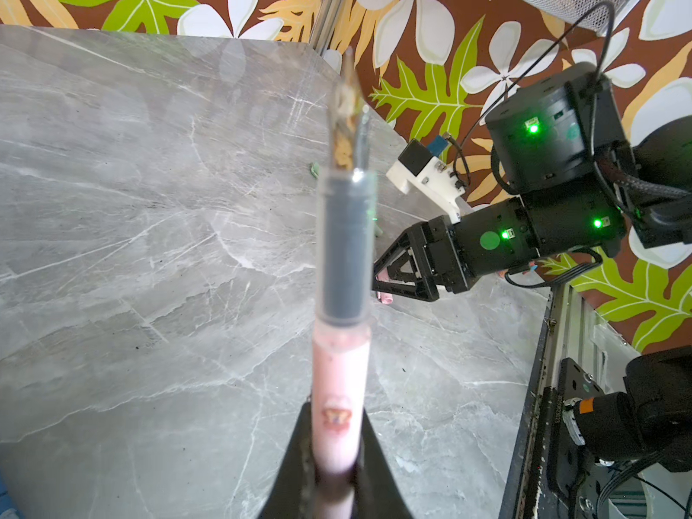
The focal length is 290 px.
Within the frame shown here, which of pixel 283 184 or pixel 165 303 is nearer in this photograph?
pixel 165 303

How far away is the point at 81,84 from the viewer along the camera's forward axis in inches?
12.28

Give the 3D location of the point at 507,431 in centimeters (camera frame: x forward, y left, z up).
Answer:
(34.3, -18.2, -18.2)

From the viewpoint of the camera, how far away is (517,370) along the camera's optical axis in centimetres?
40.5

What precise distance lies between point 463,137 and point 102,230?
613mm

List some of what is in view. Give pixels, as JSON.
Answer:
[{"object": "pink pen", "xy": [342, 360]}]

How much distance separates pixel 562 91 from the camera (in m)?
0.19

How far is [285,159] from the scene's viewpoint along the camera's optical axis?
1.342ft

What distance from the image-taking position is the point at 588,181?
0.705 ft

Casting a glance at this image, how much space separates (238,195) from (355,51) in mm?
519

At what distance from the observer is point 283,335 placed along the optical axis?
274 millimetres

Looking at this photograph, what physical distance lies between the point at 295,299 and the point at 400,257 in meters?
0.12

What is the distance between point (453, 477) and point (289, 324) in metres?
0.20

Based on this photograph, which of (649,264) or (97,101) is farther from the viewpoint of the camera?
(649,264)

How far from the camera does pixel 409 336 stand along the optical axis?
347 millimetres

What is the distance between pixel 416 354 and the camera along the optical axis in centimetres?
33.7

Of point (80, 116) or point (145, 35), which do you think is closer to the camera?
point (80, 116)

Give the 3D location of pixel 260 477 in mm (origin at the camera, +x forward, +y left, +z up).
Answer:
(211, 63, -149)
